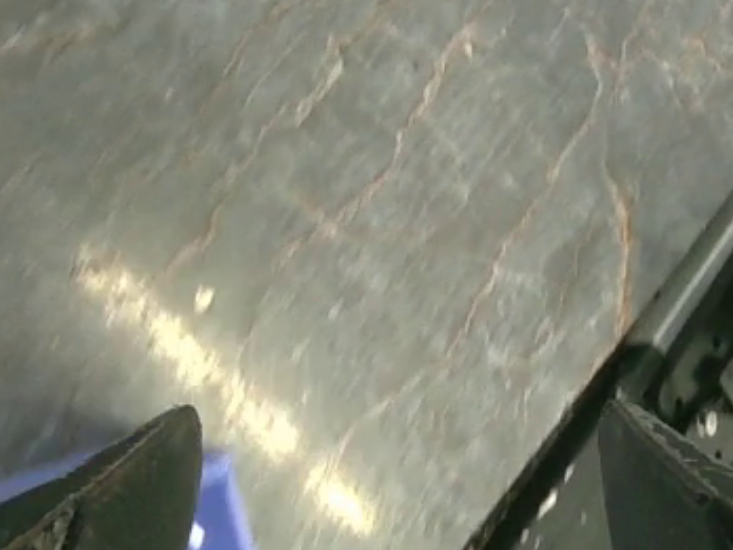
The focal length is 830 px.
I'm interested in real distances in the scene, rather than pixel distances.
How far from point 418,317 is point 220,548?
0.132m

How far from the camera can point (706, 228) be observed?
1.387ft

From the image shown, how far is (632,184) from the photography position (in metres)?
0.398

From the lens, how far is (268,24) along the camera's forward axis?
0.312 metres

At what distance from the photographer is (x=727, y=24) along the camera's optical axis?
1.444 ft

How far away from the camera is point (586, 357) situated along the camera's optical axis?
1.241 feet

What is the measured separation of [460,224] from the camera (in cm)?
34.8

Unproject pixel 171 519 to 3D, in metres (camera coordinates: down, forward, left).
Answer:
(0.039, 0.131, 0.031)

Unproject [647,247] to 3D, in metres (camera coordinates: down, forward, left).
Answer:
(-0.013, 0.401, -0.138)

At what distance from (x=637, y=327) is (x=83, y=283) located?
257 millimetres

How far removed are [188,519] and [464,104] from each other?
250 millimetres

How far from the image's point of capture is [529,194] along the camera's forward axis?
1.205 feet

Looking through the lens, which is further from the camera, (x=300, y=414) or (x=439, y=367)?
(x=439, y=367)

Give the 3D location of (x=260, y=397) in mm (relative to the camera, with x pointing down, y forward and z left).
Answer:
(45, 300, 38)

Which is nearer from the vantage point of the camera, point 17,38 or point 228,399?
point 17,38

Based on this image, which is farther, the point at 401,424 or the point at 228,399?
the point at 401,424

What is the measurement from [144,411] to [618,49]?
0.910 feet

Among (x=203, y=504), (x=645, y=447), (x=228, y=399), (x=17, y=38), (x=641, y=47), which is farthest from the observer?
(x=641, y=47)

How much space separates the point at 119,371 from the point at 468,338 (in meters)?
0.143

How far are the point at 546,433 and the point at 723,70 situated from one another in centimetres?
22.4

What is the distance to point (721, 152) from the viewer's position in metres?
0.433

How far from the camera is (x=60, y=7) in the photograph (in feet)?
0.908

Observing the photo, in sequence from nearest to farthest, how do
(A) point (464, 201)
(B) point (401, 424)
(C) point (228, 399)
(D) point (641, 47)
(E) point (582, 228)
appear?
1. (C) point (228, 399)
2. (B) point (401, 424)
3. (A) point (464, 201)
4. (E) point (582, 228)
5. (D) point (641, 47)
